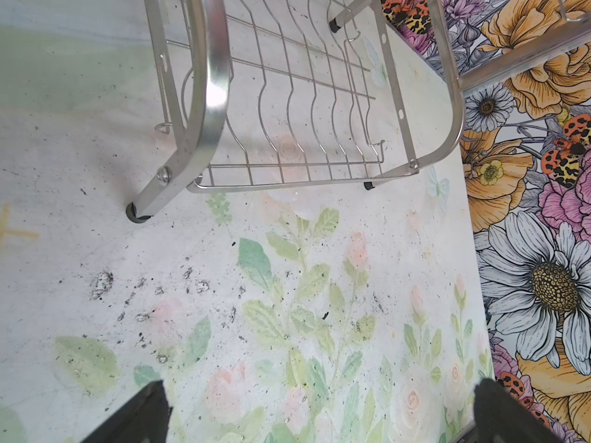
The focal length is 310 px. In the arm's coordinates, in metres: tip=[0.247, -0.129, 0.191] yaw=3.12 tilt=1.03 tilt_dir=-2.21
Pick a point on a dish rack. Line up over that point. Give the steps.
Dish rack: at (298, 98)
Spot straight below the gripper: (137, 361)
Offset right in the image ≈ 0.134 m
Offset up in the image ≈ 0.273 m
Image right, in the arm's axes = (cos(yaw), sin(yaw)) = (cos(3.12), sin(3.12)) = (-1.000, 0.022)
Image up, in the arm's axes = (-sin(yaw), cos(yaw)) = (-0.022, -1.000)
Move = offset right × image right + offset up × image up = 0.134 × (-1.000, 0.022) + 0.273 × (-0.022, -1.000) = (-0.140, -0.270) m
Goal = tip + move = (0.247, -0.129) + (-0.140, -0.270) = (0.107, -0.399) m
Distance to move = √((-0.140)² + (-0.270)²) = 0.304 m
Already lined up (within 0.02 m)? 0.304 ≥ 0.02, so no
